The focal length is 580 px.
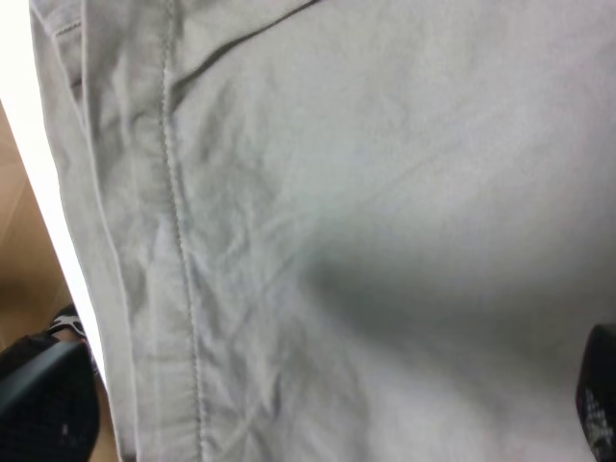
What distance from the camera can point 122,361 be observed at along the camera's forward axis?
204 mm

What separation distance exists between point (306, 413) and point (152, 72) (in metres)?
0.12

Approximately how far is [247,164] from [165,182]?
2.6 cm

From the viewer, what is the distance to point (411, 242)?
0.18m

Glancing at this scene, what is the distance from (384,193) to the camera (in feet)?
0.60

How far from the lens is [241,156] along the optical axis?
18.5 centimetres

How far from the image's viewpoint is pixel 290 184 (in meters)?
0.19

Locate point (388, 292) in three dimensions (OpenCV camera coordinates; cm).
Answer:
(2.6, 2.1, 19.0)

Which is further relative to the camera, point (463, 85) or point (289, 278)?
point (289, 278)

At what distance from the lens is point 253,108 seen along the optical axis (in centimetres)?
18.0

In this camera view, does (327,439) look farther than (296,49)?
Yes

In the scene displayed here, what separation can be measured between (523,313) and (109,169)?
0.13 meters

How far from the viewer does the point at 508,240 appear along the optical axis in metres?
0.18

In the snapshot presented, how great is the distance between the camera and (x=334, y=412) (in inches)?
8.14

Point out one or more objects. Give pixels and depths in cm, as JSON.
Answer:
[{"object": "khaki jeans", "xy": [366, 221], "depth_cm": 18.6}]

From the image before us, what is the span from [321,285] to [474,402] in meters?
0.06

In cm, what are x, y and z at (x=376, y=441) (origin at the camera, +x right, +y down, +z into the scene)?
(2.4, 7.5, 20.8)
